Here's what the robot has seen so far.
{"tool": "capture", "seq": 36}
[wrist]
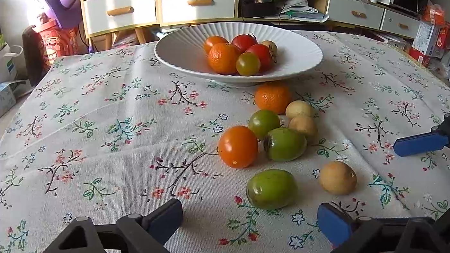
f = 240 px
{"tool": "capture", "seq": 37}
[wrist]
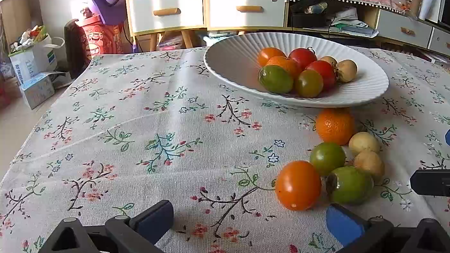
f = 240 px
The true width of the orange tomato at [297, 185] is 3.1 cm.
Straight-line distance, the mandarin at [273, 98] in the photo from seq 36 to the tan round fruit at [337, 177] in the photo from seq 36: 10.5 cm.
